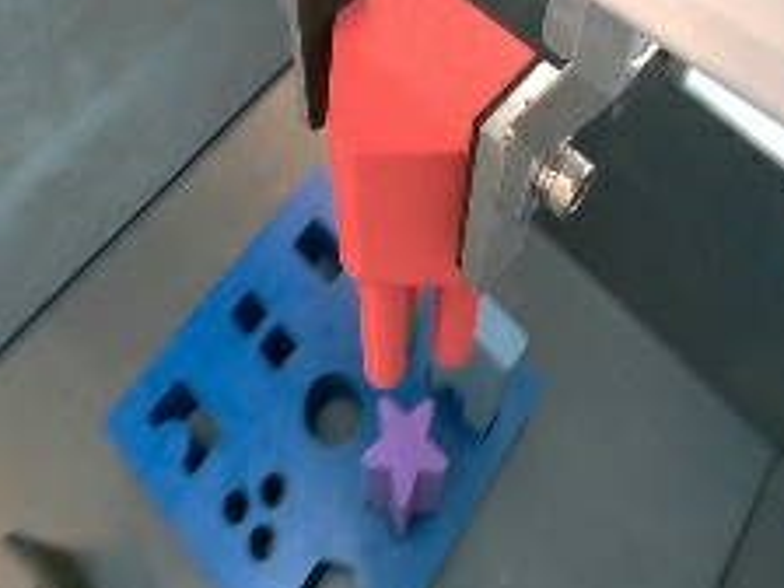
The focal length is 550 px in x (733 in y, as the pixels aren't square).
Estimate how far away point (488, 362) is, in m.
0.308
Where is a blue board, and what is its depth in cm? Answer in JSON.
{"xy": [208, 463], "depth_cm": 38.1}
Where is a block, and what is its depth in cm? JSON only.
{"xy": [404, 470], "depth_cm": 27.7}
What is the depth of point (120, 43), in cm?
49.1
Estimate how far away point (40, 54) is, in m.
0.461
